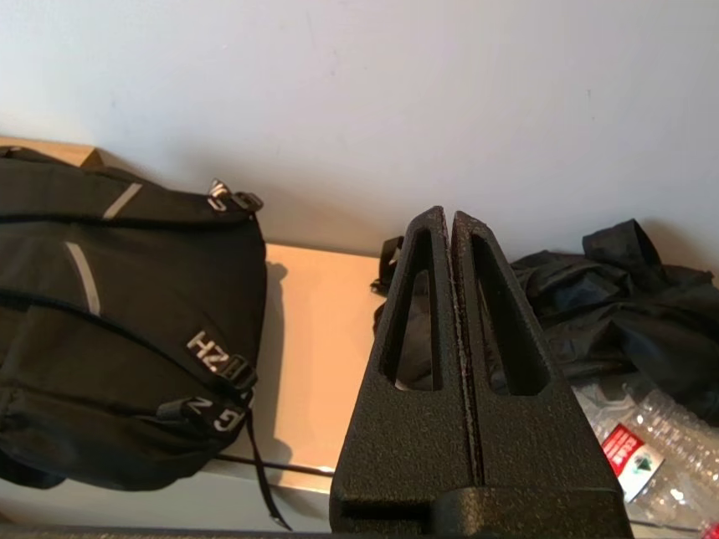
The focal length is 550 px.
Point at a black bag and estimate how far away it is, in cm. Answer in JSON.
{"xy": [66, 280], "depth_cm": 46.1}
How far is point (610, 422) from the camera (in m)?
0.643
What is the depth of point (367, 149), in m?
0.687
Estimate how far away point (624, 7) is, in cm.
52.6
